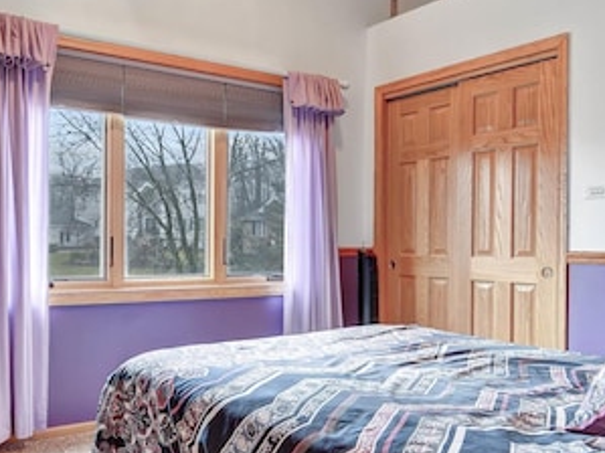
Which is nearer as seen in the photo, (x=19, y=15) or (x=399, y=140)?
(x=19, y=15)

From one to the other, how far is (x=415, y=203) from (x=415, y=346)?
2.03m

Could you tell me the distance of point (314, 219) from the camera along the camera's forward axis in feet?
13.1

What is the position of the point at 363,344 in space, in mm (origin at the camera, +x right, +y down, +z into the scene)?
(211, 446, 2375)

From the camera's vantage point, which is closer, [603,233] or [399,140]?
[603,233]

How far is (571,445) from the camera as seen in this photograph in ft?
4.43

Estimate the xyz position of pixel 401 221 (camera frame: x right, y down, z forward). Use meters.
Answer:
(0.64, -0.04, 4.37)

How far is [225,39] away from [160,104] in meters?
0.63

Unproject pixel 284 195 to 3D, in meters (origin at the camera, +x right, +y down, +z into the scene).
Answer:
(-0.14, -0.20, 4.01)

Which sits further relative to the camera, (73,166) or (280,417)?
(73,166)

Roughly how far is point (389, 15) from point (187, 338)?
2.72 m

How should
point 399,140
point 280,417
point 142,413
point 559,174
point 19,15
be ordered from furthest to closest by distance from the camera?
point 399,140 > point 559,174 > point 19,15 > point 142,413 > point 280,417

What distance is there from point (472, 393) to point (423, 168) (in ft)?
8.73

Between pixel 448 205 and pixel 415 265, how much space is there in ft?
1.52

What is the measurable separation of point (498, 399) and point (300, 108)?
2.64 meters

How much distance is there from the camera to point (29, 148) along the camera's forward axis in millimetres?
2846

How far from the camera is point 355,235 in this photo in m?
4.45

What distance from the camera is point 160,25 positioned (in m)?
3.43

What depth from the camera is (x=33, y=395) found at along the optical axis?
2.86m

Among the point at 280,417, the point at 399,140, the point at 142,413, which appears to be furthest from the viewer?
the point at 399,140

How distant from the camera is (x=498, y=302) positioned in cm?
380

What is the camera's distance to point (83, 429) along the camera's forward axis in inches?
123

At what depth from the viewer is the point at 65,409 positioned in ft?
10.1
